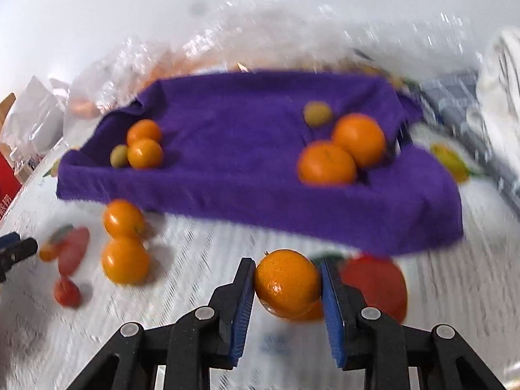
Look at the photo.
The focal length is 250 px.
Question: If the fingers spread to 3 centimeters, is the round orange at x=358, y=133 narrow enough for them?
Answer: no

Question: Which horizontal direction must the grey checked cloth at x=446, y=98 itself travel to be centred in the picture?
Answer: left

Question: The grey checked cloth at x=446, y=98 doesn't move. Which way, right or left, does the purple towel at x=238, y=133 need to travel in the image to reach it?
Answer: right

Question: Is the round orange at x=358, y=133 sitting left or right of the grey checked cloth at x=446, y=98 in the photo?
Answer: left

